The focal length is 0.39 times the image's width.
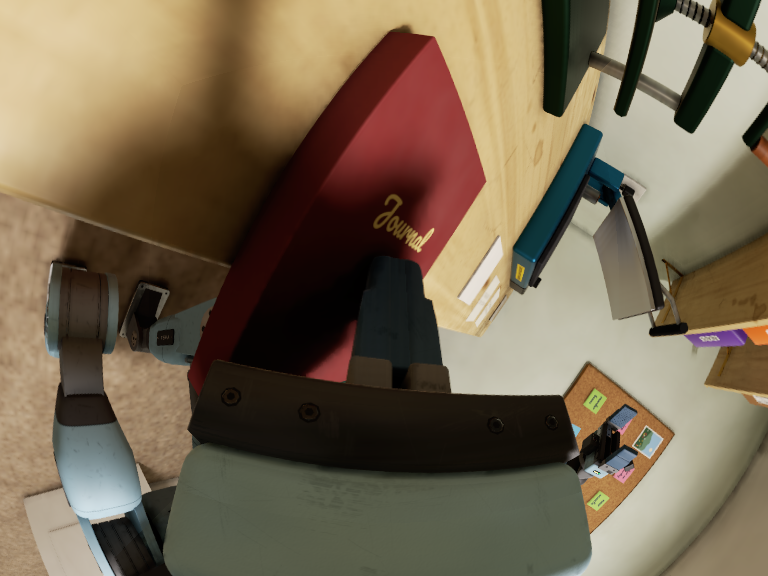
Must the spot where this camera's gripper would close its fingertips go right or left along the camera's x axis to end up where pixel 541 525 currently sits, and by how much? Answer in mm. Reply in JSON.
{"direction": "right", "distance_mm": 32}

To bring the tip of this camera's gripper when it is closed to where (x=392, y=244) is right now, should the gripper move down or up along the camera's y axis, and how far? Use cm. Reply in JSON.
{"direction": "up", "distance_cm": 2.0}

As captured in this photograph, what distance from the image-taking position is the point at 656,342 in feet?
2.72

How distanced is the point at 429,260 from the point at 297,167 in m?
0.10

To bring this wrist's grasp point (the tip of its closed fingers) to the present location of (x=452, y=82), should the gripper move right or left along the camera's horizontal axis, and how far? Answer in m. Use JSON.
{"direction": "right", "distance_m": 0.023}

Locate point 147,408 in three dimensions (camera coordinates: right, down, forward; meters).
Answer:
(-1.065, 0.543, 0.974)

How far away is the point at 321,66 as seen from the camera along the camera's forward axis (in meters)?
0.07

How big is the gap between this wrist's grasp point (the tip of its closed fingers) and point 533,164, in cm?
29.3

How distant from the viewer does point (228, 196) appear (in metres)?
0.08

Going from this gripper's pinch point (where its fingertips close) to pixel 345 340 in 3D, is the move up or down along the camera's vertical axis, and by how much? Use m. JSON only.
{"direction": "down", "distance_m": 0.024}

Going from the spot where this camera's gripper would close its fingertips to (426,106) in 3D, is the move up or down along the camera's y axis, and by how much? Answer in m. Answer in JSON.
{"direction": "up", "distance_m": 0.062}

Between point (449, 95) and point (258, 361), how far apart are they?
0.389 feet

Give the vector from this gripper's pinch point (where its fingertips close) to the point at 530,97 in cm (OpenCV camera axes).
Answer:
(12.0, -16.1, 6.2)

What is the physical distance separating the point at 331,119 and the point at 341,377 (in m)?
0.14

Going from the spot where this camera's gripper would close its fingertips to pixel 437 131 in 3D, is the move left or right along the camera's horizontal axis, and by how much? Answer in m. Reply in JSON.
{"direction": "right", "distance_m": 0.018}

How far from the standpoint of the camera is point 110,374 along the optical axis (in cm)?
75.5

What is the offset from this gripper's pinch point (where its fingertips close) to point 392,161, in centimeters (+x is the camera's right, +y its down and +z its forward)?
(0.1, -4.3, -3.9)

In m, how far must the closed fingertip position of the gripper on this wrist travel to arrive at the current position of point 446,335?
1.10

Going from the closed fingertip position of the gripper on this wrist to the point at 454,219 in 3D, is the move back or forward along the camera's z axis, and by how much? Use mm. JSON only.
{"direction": "forward", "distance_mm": 29}

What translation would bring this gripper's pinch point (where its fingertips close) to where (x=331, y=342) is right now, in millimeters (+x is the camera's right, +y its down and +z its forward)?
(-26, 23, 2)
